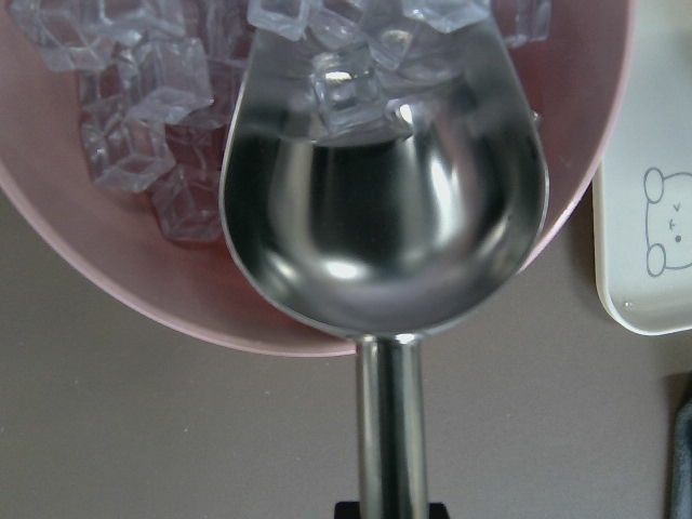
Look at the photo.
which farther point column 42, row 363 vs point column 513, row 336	point column 513, row 336
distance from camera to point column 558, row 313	273 millimetres
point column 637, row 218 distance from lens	271 millimetres
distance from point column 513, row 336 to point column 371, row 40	178 millimetres
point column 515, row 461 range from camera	282 millimetres
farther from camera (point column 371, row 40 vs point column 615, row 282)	point column 615, row 282
